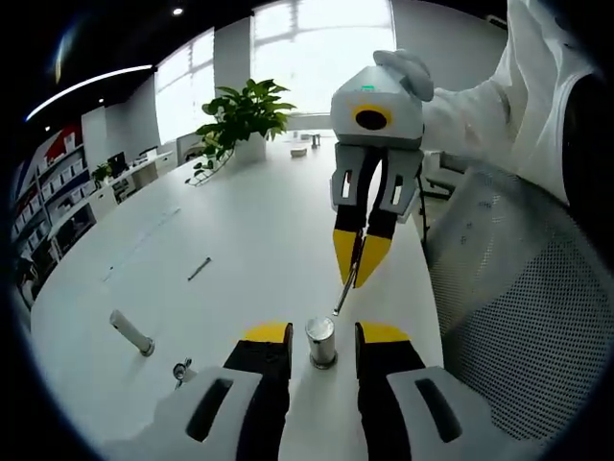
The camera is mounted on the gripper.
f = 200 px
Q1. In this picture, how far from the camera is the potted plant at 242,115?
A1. The camera is 64.3cm from the potted plant at 242,115.

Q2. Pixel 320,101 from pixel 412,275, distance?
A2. Approximately 240.1cm.

